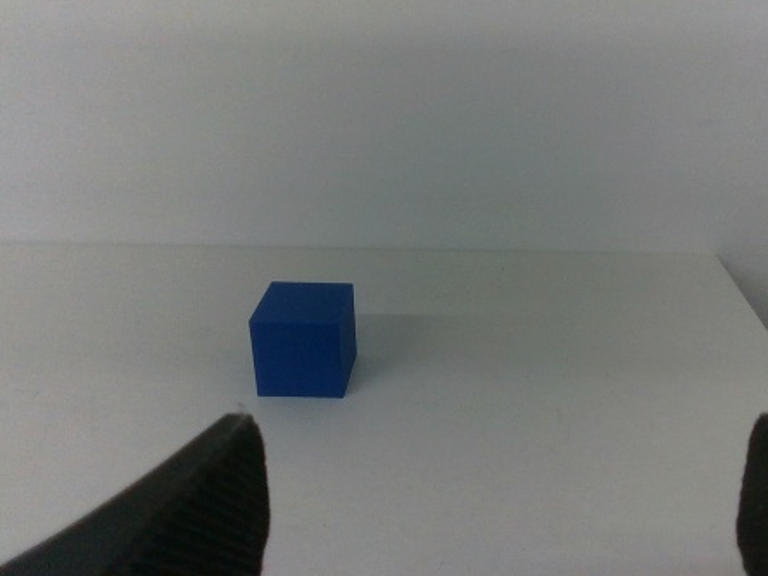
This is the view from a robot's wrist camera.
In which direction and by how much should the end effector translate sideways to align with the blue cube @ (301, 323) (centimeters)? With respect to the gripper tips, the lateral displacement of the blue cube @ (301, 323) is 9.7 centimeters to the left.
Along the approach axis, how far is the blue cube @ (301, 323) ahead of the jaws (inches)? To be level with the blue cube @ (301, 323), the gripper must still advance 11.6 inches.
